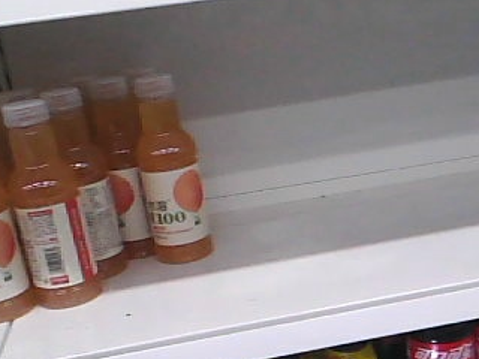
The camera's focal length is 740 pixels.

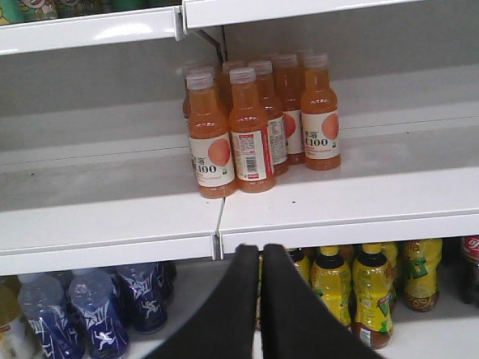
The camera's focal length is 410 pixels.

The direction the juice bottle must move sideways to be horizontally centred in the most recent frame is left.
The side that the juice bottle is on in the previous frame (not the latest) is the left.
